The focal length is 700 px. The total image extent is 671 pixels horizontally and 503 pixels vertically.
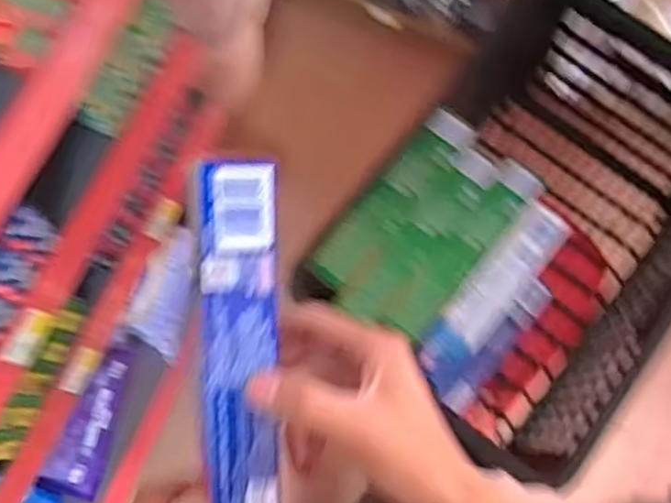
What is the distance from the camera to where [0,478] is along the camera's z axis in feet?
3.018

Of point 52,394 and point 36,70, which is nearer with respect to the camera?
point 36,70

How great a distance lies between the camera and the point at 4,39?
0.589m

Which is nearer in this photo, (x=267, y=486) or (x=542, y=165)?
(x=267, y=486)

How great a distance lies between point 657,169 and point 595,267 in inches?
6.40

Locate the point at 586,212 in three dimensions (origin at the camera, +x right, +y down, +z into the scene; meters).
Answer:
(0.359, -0.056, 0.987)

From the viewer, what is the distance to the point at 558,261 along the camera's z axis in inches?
39.85

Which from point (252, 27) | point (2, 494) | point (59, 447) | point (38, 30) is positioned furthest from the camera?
point (252, 27)

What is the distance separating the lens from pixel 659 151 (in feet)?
3.068

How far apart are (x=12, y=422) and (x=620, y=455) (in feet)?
3.596

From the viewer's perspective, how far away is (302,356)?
381 millimetres

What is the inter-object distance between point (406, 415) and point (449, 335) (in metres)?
0.388

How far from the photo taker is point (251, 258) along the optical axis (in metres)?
0.319

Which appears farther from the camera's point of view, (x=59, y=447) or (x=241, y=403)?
(x=59, y=447)

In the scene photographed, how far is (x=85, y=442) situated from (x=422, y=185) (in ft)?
2.596

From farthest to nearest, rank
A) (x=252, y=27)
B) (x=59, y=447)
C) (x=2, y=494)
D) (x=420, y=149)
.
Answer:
(x=252, y=27)
(x=59, y=447)
(x=2, y=494)
(x=420, y=149)

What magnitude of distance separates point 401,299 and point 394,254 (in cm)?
4.6

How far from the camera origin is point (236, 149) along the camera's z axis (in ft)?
5.200

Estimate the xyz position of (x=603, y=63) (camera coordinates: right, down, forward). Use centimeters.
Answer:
(33.7, -23.6, 86.5)

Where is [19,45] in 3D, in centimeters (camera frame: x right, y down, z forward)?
(-26.4, -17.3, 60.0)

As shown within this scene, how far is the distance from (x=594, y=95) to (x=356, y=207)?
0.409 metres

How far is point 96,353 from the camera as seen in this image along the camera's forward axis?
3.325 ft

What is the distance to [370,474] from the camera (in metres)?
0.329
